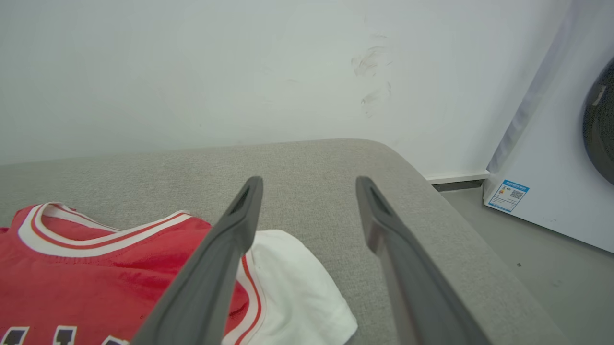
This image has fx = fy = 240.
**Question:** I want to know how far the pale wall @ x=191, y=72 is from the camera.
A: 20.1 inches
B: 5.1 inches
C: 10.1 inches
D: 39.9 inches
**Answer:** A

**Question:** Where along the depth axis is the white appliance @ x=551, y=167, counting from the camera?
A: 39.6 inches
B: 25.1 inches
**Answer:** B

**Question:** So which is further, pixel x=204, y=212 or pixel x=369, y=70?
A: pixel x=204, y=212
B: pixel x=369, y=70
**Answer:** B

